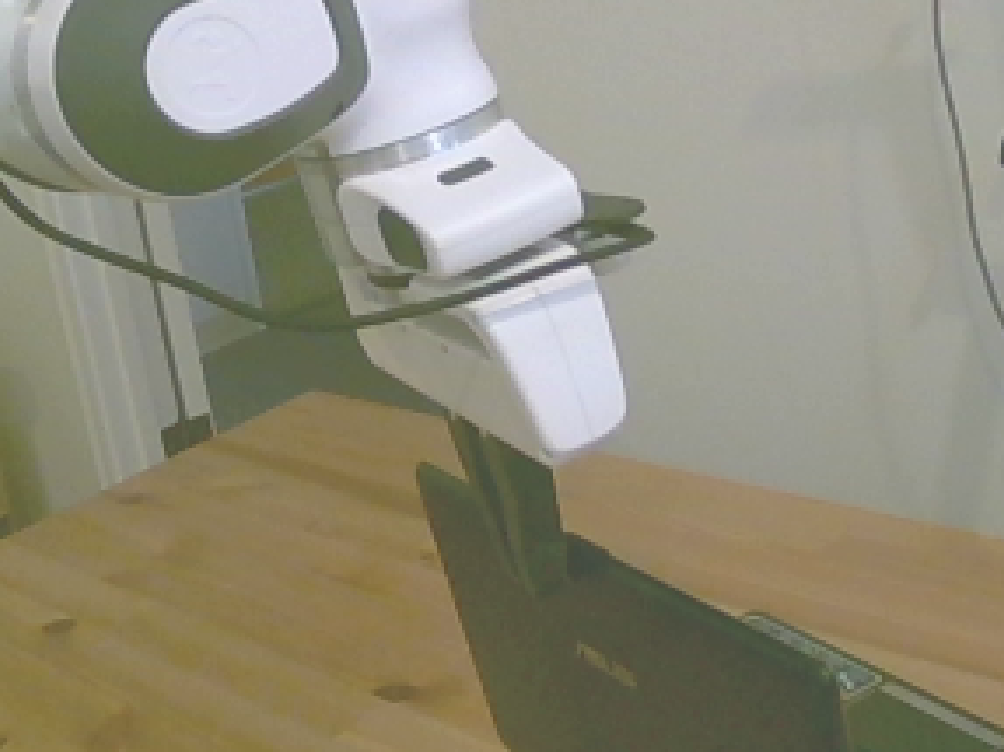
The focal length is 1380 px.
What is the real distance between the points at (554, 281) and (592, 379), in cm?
3.9
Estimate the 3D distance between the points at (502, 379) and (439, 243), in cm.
6.3
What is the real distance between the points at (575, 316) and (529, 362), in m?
0.024
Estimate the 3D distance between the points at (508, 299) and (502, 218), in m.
0.029
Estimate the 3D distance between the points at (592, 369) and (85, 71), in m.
0.204
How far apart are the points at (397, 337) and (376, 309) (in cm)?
2.0
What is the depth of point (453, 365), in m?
0.561
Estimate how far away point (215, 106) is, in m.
0.462
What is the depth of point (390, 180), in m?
0.523
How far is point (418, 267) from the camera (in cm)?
50.6
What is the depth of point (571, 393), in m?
0.501
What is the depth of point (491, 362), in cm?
52.0
